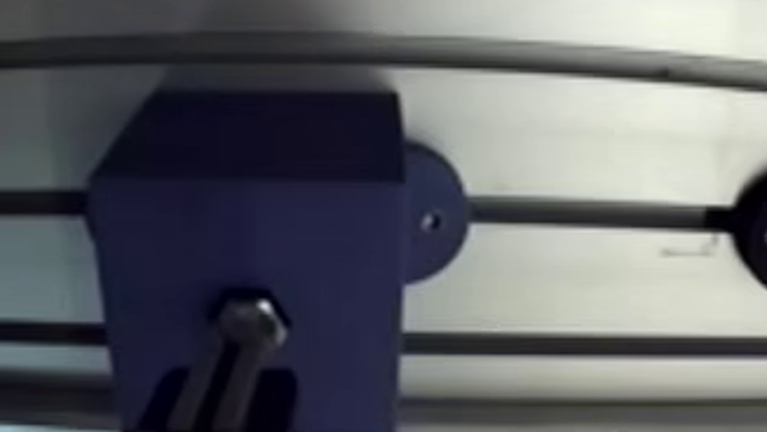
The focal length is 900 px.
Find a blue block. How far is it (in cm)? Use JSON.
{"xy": [249, 179], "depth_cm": 20.1}
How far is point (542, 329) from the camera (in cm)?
30.3
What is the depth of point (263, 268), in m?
0.210
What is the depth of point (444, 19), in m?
0.251
